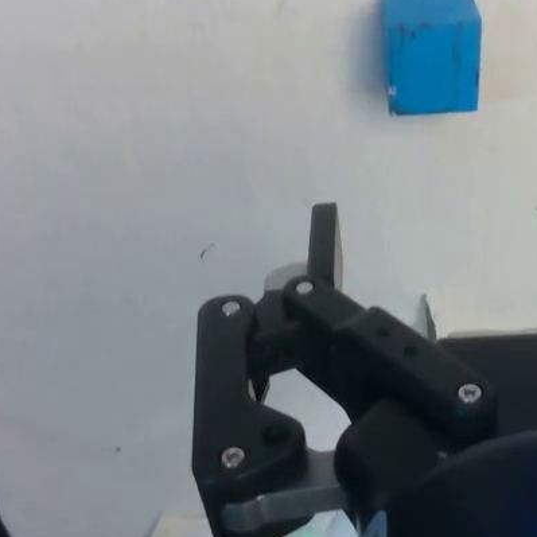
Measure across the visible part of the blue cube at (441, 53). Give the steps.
True span ≈ 4.9 cm
Endpoints: (385, 53), (479, 53)
Apparent span = 479 − 385 = 94 px
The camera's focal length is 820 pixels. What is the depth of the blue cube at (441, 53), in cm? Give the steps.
Depth = focal length × true span ÷ apparent span = 820 × 4.9 ÷ 94 = 42.7 cm
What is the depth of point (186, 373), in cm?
62.5
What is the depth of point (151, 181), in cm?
52.0
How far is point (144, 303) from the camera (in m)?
0.580
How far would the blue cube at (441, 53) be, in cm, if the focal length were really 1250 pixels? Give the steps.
Depth = focal length × true span ÷ apparent span = 1250 × 4.9 ÷ 94 = 65.2 cm
